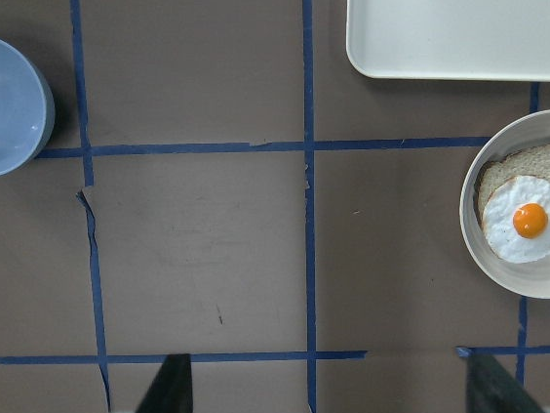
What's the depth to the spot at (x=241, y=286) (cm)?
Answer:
51.0 cm or so.
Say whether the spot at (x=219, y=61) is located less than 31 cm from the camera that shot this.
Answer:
No
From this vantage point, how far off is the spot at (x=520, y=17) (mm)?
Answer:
Depth: 458 mm.
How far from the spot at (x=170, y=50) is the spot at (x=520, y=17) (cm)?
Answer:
The distance is about 36.6 cm.
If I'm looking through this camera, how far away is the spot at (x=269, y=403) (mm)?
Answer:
Somewhere near 529 mm.
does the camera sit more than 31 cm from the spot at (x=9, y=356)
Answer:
Yes
